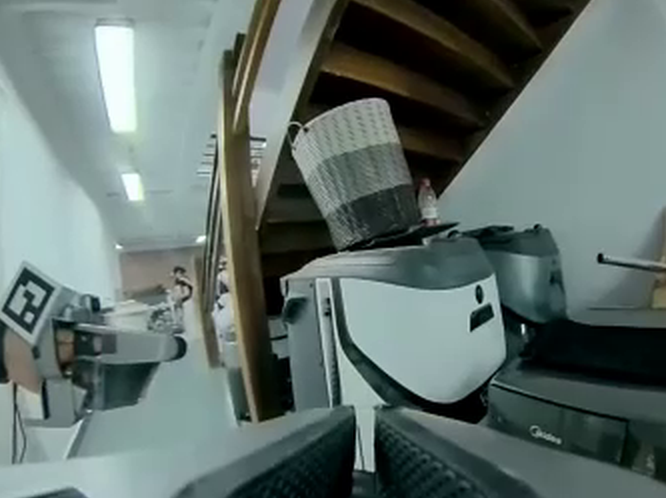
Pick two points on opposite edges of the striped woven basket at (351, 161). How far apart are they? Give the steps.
True span ≈ 33.3 cm
Edges: (308, 189), (403, 157)
Apparent span = sqrt((403 - 308)^2 + (189 - 157)^2) = 100 px
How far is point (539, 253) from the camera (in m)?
1.227
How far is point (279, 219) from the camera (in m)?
1.596
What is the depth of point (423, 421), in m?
0.094
